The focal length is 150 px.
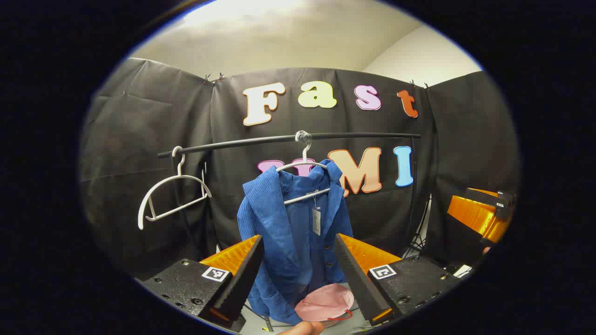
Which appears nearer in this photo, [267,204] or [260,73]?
[267,204]

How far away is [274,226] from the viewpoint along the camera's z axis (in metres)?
0.242

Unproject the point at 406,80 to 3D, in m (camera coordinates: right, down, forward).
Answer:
(0.946, -0.897, 0.796)

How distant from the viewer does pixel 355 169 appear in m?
0.764

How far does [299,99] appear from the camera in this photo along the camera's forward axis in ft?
2.590

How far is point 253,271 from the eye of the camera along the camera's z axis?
92mm

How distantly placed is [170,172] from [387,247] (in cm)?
139.8

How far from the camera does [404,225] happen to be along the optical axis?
0.781m

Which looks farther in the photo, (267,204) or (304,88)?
(304,88)

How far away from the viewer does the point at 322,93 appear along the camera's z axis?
30.87 inches

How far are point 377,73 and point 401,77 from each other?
0.238 metres

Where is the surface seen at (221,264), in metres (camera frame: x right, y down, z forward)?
(-0.055, 0.077, 0.076)

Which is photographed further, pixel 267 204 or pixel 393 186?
pixel 393 186

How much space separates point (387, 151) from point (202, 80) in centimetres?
139.0

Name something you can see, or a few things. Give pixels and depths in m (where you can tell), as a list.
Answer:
- black rail [288,138]: 0.358 m
- empty white hanger [172,195]
- blue corduroy jacket [291,233]: 0.261 m
- pink laundry hamper [324,302]

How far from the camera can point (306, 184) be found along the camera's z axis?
37.6 centimetres

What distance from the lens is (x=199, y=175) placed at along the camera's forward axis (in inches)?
27.56

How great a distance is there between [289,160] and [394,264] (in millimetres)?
748
